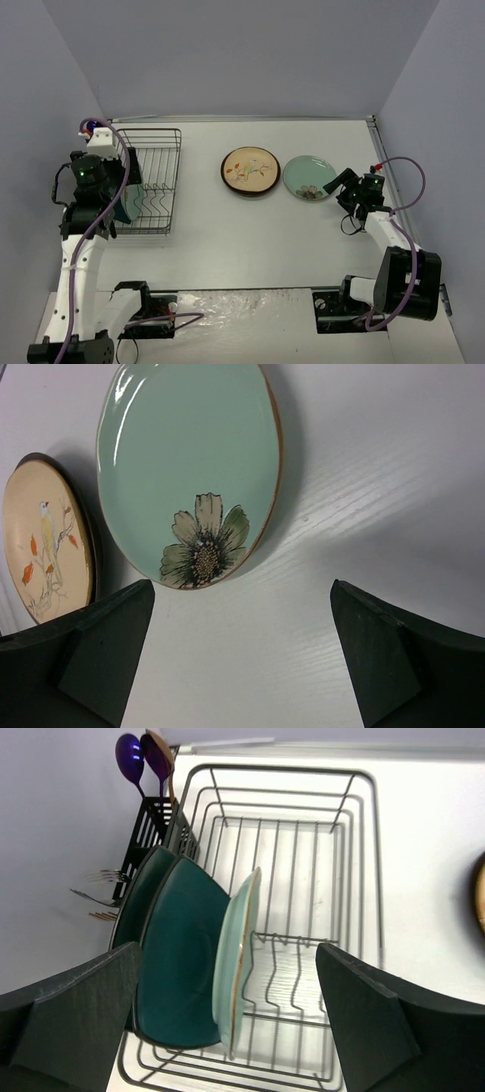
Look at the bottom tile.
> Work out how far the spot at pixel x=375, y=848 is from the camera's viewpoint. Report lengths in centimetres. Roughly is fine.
From the viewpoint of this photo, the spot at pixel x=375, y=848 is 46 centimetres away.
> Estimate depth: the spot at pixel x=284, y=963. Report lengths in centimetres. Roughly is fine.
Seen from the camera, the spot at pixel x=284, y=963 lies at a depth of 42 centimetres.
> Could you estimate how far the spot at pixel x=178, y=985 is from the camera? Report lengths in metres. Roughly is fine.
The distance from the camera to the spot at pixel x=178, y=985 is 0.29 metres.
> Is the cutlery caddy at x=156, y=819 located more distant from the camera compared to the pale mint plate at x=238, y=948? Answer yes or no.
Yes.
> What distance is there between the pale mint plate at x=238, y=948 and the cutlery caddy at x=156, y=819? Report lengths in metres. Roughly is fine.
Going straight from the pale mint plate at x=238, y=948 to the cutlery caddy at x=156, y=819 covers 0.26 metres.
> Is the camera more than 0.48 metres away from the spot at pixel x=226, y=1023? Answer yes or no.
No.
